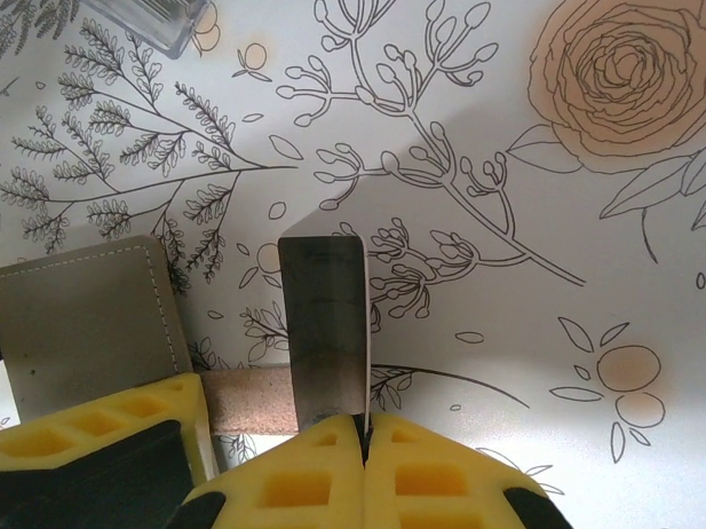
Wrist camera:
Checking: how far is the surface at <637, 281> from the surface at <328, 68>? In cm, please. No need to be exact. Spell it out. Nine centimetres
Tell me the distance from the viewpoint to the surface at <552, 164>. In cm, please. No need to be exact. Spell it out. Ten centimetres
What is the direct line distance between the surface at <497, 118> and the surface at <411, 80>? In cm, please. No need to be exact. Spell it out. Two centimetres
